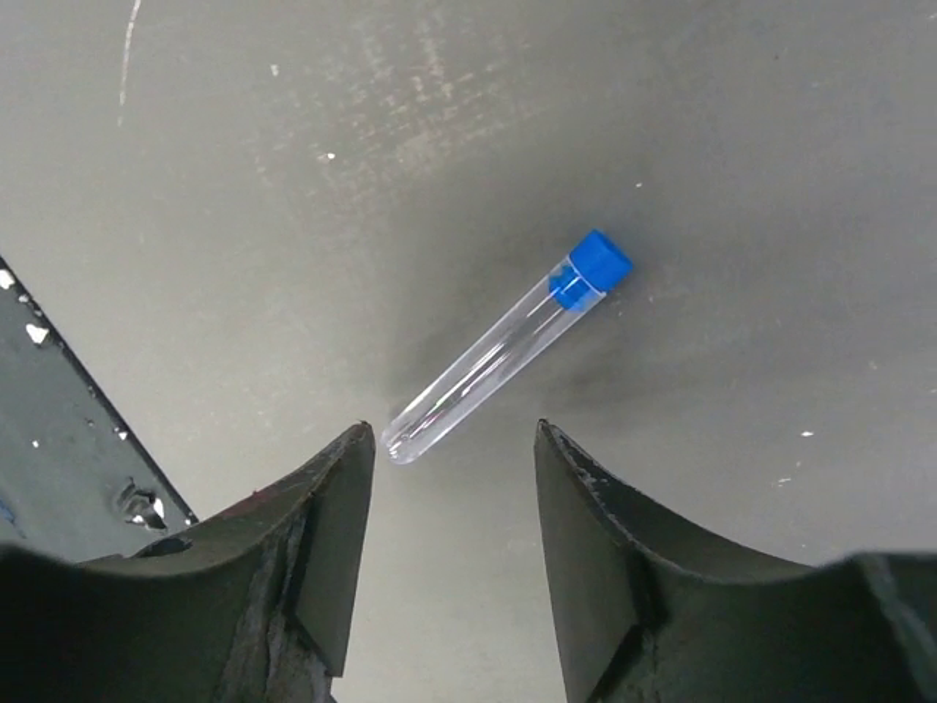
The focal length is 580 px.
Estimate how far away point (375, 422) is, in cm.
16.8
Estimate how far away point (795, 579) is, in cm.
3.9
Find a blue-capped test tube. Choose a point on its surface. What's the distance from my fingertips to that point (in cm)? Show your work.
Where the fingertips would meet: at (454, 434), depth ≈ 14.9 cm
Blue-capped test tube: at (596, 264), depth ≈ 12.9 cm
Forward = object depth - fingertip depth = 12.9 - 14.9 = -2.0 cm
Right of the fingertips ≈ 3.3 cm
Down from the fingertips ≈ -4.1 cm
Total distance = sqrt(forward^2 + right^2 + down^2) = sqrt((-2.0)^2 + 3.3^2 + (-4.1)^2) = 5.6 cm
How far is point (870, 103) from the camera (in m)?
0.116
